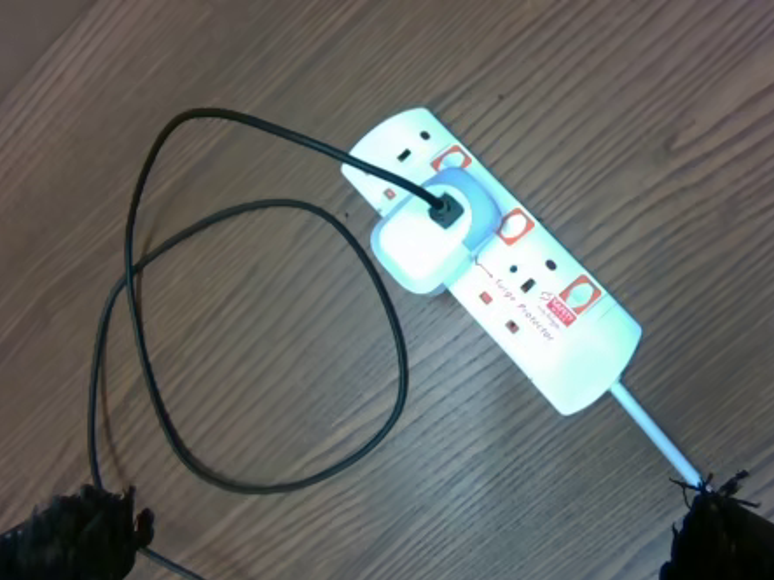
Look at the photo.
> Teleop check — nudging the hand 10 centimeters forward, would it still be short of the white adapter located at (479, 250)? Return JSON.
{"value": true}
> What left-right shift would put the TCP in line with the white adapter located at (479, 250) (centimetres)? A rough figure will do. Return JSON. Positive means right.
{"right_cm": 4}
